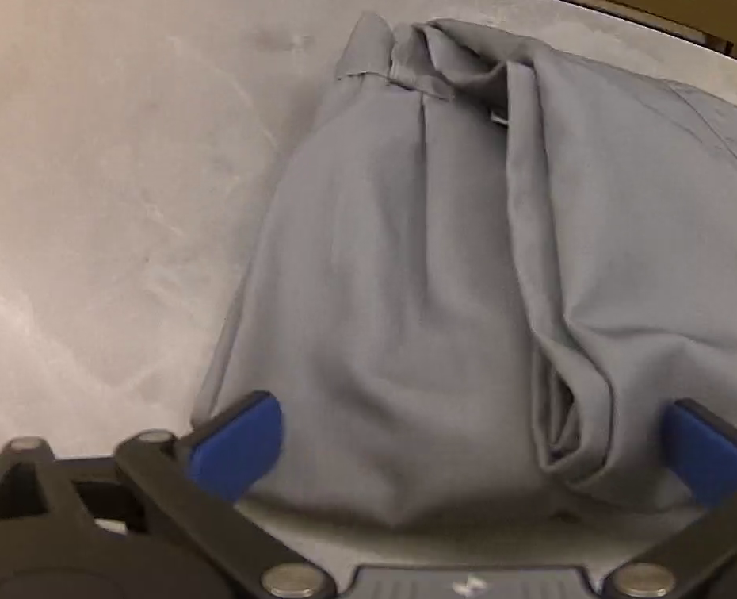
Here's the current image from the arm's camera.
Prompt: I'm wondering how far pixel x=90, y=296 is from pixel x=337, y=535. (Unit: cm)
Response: 11.2 centimetres

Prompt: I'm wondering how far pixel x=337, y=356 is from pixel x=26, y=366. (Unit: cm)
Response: 10.3 centimetres

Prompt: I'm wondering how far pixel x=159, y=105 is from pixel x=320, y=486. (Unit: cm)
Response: 19.3 centimetres

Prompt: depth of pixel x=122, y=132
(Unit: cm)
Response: 24.1 centimetres

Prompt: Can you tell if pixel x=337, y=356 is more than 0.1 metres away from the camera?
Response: Yes

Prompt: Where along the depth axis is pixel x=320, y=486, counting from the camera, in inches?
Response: 5.8 inches

